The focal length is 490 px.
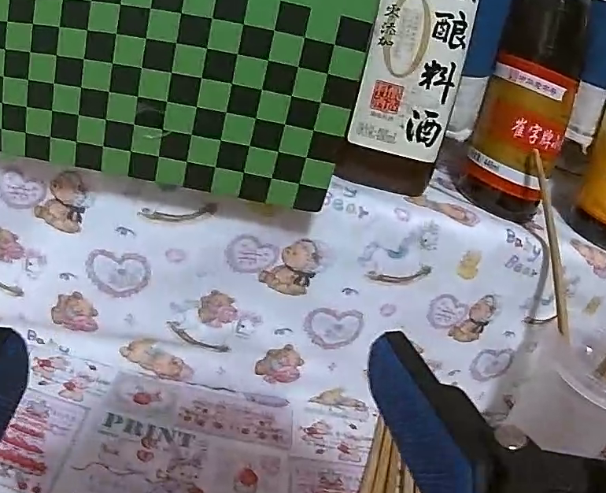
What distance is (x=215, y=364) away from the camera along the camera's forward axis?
0.296m

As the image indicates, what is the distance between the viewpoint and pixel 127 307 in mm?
265

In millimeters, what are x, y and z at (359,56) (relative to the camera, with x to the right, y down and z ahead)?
(26, -79, 194)

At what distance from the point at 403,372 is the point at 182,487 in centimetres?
18.0

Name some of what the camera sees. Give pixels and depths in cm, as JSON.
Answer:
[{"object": "green checkered board", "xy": [172, 55], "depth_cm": 18.4}, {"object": "cup", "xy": [571, 398], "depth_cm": 25.5}, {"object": "counter", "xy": [164, 276], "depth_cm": 25.8}]

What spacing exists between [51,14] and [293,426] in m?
0.267

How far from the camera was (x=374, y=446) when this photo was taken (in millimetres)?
293

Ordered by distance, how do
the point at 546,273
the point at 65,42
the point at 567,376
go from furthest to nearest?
the point at 546,273, the point at 567,376, the point at 65,42

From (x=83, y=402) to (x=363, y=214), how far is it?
0.193 meters

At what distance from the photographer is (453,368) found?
1.057ft

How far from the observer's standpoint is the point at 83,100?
188 mm

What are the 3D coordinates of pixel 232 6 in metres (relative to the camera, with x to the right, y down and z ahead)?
(-0.025, -0.097, 0.177)

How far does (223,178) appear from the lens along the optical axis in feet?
0.707

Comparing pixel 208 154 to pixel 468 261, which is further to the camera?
pixel 468 261

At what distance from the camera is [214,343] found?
0.940 feet

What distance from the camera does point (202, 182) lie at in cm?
21.5

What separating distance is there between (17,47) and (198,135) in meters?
0.092
